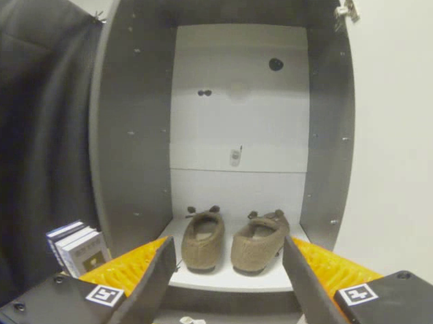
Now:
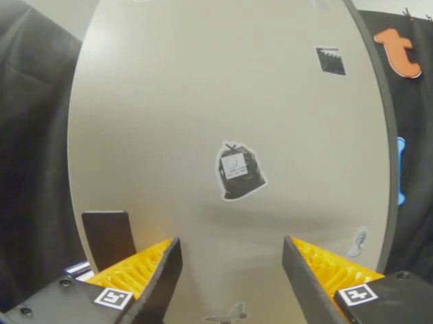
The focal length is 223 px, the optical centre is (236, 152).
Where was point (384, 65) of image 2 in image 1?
hidden
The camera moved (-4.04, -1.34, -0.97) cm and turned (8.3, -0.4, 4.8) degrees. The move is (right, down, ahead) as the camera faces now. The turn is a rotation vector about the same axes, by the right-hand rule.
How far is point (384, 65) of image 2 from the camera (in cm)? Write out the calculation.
Same point in image 1: hidden, so can't triangulate
Depth ≈ 59.8 cm
